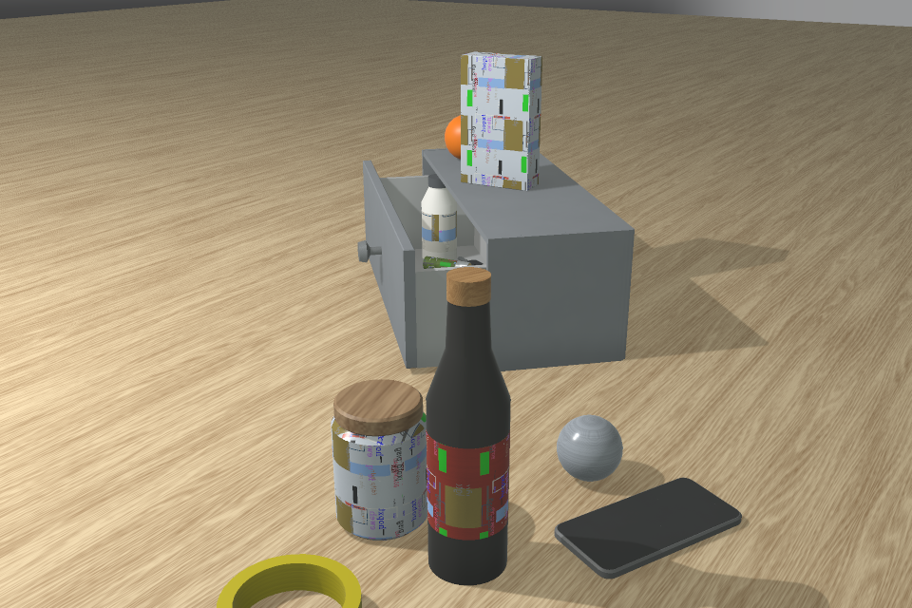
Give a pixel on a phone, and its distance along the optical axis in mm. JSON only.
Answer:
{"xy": [646, 526], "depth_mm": 737}

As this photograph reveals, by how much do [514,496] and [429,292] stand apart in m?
0.265

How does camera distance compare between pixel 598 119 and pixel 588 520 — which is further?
pixel 598 119

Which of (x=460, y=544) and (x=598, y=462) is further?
(x=598, y=462)

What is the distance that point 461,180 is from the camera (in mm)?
1160

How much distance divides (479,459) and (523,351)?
14.63 inches

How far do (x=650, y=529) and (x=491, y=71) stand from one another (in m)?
0.584

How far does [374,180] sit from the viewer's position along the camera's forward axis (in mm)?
1204

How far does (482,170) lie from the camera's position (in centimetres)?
114.2

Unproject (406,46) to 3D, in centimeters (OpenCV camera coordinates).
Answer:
(-19.8, -102.3, 371.6)

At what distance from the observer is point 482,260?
131.5 centimetres

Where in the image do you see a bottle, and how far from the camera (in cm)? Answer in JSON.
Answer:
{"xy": [467, 441], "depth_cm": 63.9}

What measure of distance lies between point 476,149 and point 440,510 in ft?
1.890

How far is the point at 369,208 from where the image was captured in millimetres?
1269

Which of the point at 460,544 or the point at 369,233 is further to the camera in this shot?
the point at 369,233

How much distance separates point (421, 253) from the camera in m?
1.346

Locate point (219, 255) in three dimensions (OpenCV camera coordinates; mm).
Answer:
(-345, -72, 1369)

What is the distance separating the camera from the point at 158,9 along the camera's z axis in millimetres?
5306

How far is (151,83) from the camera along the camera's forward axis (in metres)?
2.857
